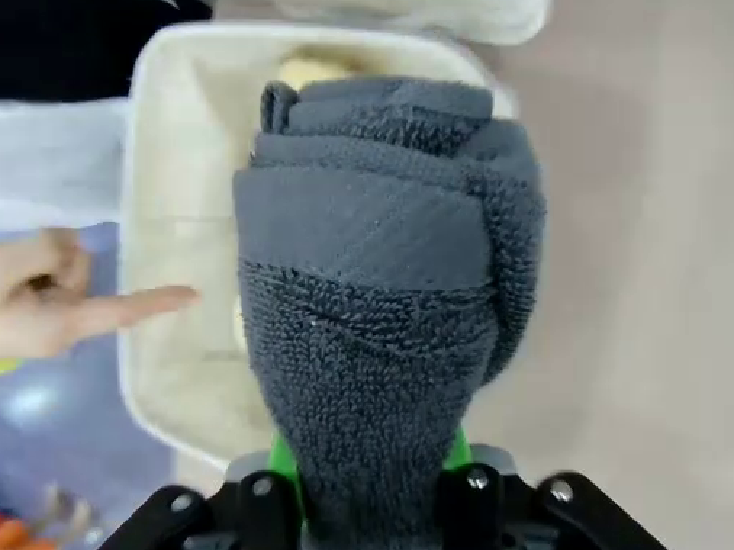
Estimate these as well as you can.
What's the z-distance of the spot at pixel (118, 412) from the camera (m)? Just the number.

1.741

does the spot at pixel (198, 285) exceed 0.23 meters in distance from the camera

Yes

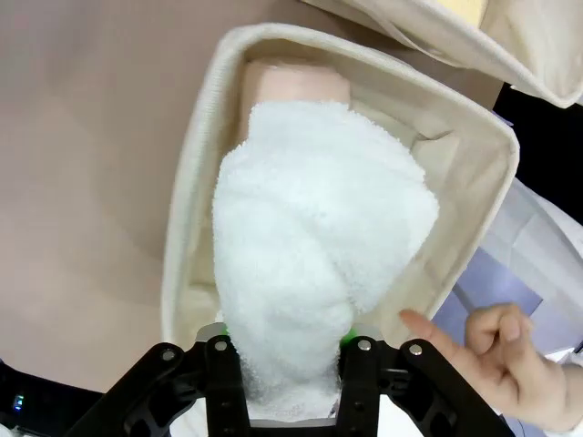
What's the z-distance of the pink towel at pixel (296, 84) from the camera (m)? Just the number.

0.184

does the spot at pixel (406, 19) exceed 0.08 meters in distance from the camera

Yes

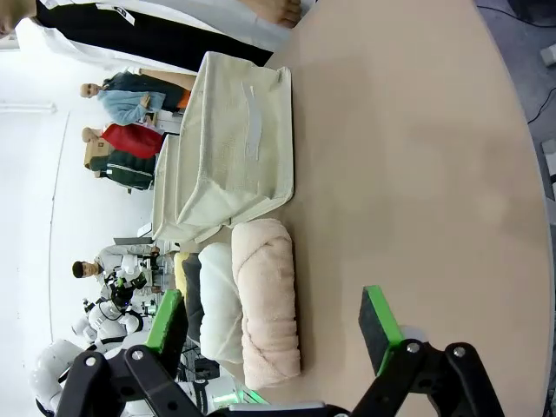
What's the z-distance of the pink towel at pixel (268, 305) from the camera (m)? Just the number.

0.369

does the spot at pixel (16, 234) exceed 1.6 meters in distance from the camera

Yes

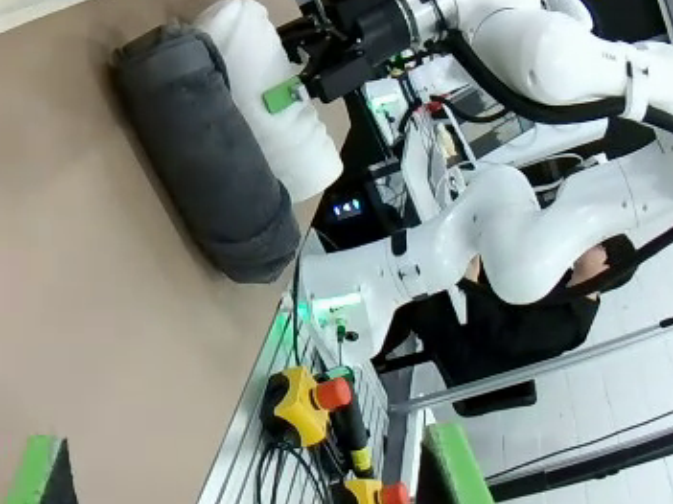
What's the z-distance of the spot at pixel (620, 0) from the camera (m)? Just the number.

4.186

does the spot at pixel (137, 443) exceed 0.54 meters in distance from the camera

No

